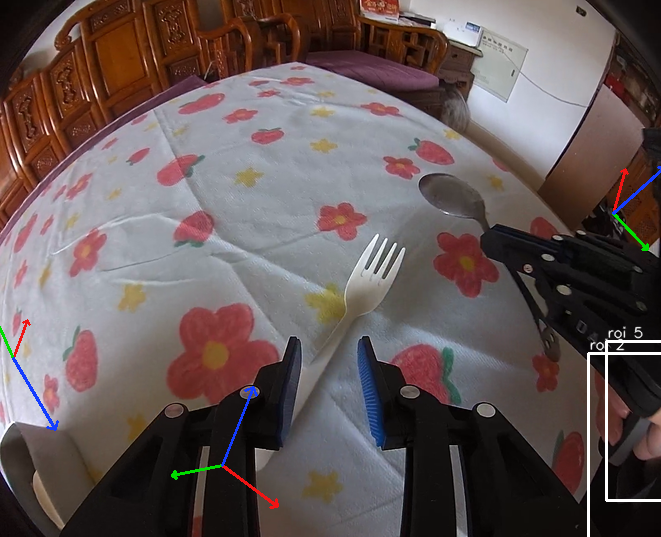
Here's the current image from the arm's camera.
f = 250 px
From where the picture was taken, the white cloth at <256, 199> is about 18.6 cm away.
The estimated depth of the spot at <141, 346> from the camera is 12.6 cm.
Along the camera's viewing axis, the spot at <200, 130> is 24.2 cm out.
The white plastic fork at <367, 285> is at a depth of 14.9 cm.
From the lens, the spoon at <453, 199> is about 14.9 cm away.
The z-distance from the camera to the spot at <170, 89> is 59.8 cm.
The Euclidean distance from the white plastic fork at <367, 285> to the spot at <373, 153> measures 14.9 cm.
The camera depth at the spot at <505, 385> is 12.7 cm.
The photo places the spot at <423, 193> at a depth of 15.5 cm.
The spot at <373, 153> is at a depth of 22.3 cm.
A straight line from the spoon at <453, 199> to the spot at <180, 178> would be 23.4 cm long.
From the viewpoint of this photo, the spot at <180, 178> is 19.8 cm away.
